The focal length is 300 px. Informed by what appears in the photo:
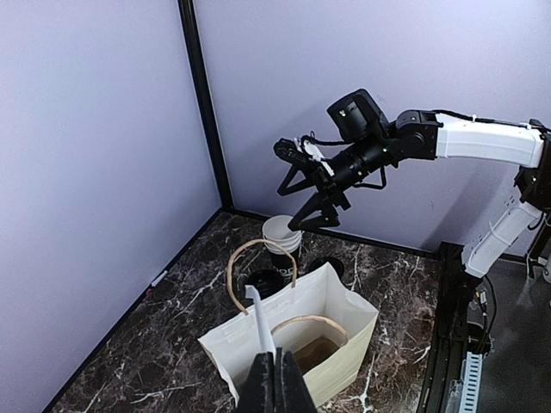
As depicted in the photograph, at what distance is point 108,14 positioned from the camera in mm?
487

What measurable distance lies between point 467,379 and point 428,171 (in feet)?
1.625

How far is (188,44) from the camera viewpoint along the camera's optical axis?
0.726 m

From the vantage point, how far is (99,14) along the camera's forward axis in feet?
1.533

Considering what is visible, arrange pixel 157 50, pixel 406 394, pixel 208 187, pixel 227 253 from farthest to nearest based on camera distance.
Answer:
1. pixel 208 187
2. pixel 227 253
3. pixel 157 50
4. pixel 406 394

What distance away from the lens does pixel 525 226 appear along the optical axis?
14.80 inches

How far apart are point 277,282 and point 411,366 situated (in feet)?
1.236

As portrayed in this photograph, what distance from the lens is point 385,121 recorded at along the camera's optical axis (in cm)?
42.5

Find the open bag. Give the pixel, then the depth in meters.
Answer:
[343, 314], 0.411 meters

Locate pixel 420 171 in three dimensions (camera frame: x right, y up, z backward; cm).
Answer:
(38.4, 9.2, -67.6)

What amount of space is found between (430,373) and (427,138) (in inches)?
18.07

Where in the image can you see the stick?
(258, 323)

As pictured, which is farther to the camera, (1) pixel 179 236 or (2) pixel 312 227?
(1) pixel 179 236

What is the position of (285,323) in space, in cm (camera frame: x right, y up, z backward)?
(2.6, -17.7, -43.1)

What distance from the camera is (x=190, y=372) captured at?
0.552m

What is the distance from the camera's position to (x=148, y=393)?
51.1 centimetres

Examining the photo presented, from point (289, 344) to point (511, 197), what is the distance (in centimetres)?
47.7

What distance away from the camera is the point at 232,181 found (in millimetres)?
1010

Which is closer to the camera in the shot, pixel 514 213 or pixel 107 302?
pixel 514 213
